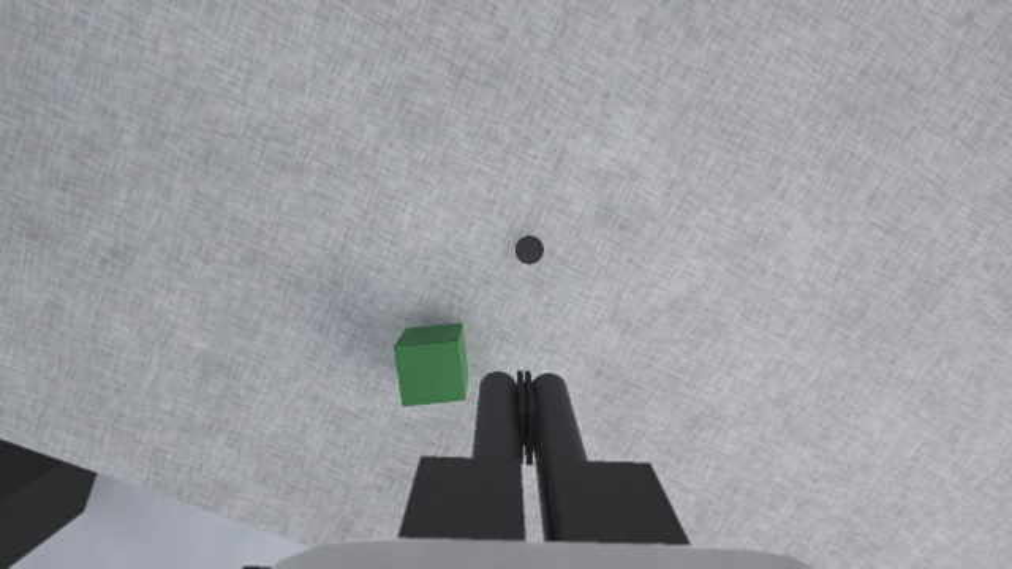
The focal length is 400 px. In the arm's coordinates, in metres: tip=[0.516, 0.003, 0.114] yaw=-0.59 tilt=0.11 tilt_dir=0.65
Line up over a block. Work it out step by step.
Block: at (432, 364)
Going straight down, the gripper lands at: (506, 312)
Offset right in the image ≈ -0.044 m
Offset up in the image ≈ -0.022 m
Image right, in the arm's axes = (cos(yaw), sin(yaw)) = (cos(-0.59), sin(-0.59)) = (0.831, -0.556)
Image up, in the arm's axes = (-sin(yaw), cos(yaw)) = (0.556, 0.831)
Move = offset right · image right + offset up · image up = -0.044 · (0.831, -0.556) + (-0.022) · (0.556, 0.831) = (-0.049, 0.006) m
Goal = tip + move = (0.516, 0.003) + (-0.049, 0.006) = (0.467, 0.009) m
Length of the move = √((-0.049)² + 0.006²) = 0.049 m
Already lined up (within 0.02 m)? 0.049 ≥ 0.02, so no
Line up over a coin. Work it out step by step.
Coin: at (528, 250)
Going straight down, the gripper lands at: (506, 312)
Offset right in the image ≈ 0.013 m
Offset up in the image ≈ 0.042 m
Image right, in the arm's axes = (cos(yaw), sin(yaw)) = (cos(-0.59), sin(-0.59)) = (0.831, -0.556)
Image up, in the arm's axes = (-sin(yaw), cos(yaw)) = (0.556, 0.831)
Move = offset right · image right + offset up · image up = 0.013 · (0.831, -0.556) + 0.042 · (0.556, 0.831) = (0.034, 0.028) m
Goal = tip + move = (0.516, 0.003) + (0.034, 0.028) = (0.550, 0.031) m
Length of the move = √(0.034² + 0.028²) = 0.044 m
Already lined up (within 0.02 m)? 0.044 ≥ 0.02, so no
